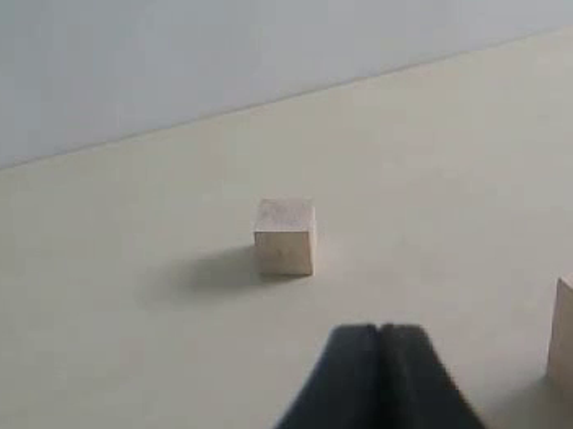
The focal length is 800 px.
<question>Distance, point (384, 113) to point (332, 252)? In cm, please. Roughly is fine. Tell me briefly.</question>
<answer>Just about 20 centimetres.</answer>
<question>Compare point (384, 113) with point (141, 276): which one is closer to the camera? Tell me briefly.</question>
<answer>Point (141, 276) is closest.</answer>
<question>how far away is point (332, 252) from the camera in this shot
In cm, please. Roughly is fine. Tell me briefly.</question>
<answer>Depth: 59 centimetres.</answer>
